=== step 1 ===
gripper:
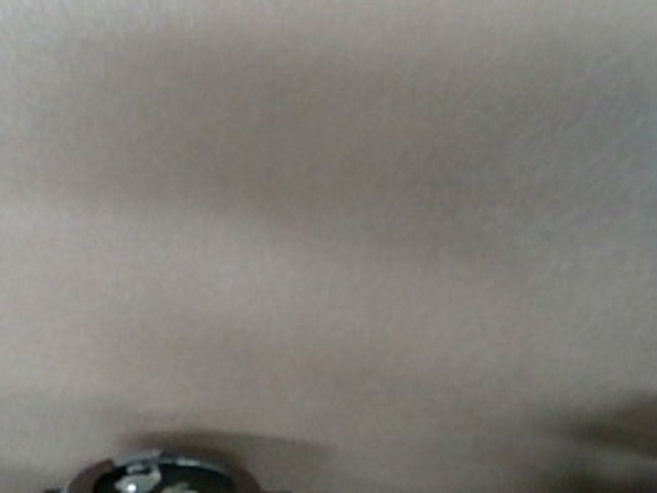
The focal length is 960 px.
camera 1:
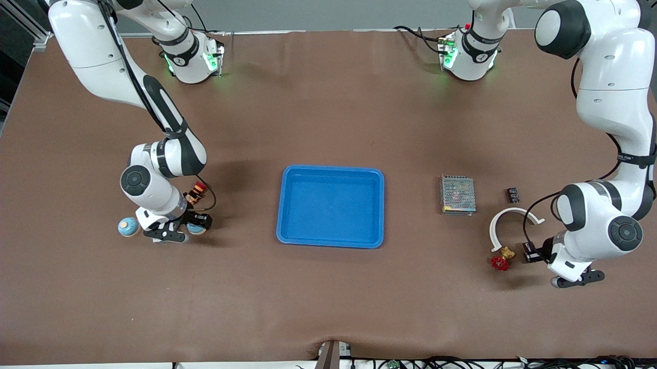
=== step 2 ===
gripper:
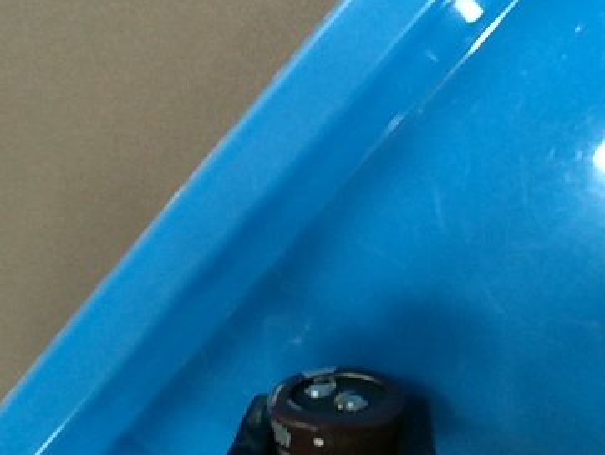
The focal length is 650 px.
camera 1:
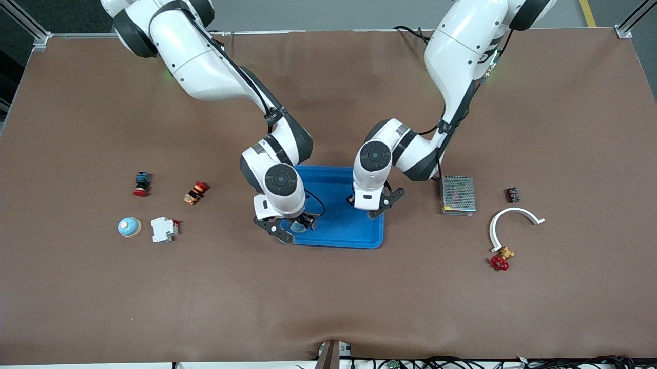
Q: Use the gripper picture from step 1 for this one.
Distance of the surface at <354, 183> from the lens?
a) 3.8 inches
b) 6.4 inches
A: b
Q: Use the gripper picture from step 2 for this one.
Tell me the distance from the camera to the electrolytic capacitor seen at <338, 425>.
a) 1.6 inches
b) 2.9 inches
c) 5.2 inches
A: c
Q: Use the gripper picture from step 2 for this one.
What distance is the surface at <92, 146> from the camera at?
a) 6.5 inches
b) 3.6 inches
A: a
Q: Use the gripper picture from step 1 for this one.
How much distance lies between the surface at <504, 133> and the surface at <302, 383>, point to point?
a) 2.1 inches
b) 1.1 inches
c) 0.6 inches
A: a
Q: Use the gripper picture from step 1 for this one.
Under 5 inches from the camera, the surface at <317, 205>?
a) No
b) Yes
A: a
